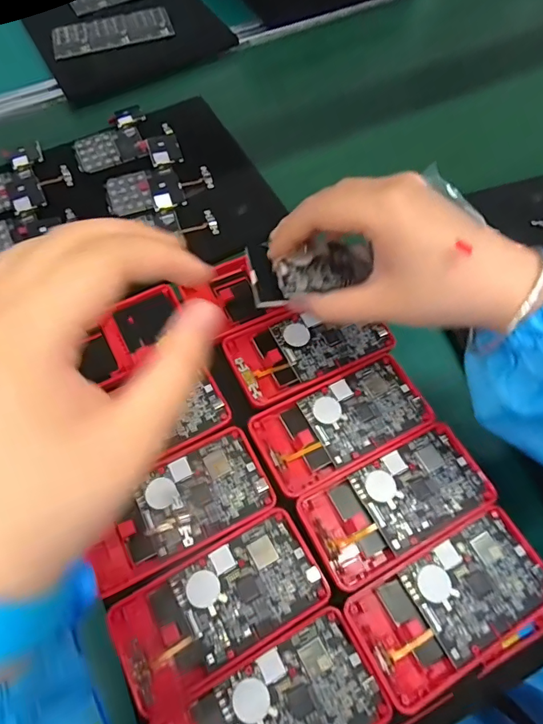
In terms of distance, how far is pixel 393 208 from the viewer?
22.3 cm

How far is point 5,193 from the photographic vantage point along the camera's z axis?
0.51m

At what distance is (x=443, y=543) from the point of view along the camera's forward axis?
0.28 metres

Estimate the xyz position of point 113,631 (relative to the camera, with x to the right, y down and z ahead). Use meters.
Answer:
(-0.090, 0.153, 0.251)

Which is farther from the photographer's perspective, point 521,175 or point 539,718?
point 521,175

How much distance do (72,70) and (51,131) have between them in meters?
0.09

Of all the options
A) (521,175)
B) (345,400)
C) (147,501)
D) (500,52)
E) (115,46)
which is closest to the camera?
(147,501)

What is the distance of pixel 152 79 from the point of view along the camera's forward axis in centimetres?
65.1

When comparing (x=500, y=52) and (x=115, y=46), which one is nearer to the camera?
(x=115, y=46)

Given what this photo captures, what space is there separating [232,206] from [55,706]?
44.9 centimetres

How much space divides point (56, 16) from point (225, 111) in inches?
11.51

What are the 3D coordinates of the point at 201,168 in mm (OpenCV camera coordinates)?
(-81, -223, 520)

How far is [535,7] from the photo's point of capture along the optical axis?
36.13 inches

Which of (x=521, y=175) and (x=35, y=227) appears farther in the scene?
(x=521, y=175)

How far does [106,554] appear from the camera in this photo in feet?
0.91

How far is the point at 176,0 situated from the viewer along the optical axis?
0.68 metres

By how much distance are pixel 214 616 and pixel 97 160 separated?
0.50 m

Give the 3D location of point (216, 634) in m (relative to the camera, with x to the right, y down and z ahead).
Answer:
(-0.031, 0.156, 0.253)

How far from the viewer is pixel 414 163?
963mm

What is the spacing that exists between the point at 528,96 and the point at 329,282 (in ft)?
3.74

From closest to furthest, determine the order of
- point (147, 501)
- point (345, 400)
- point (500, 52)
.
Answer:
point (147, 501) < point (345, 400) < point (500, 52)

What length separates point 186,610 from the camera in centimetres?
25.9

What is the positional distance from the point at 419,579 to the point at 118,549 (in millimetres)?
187
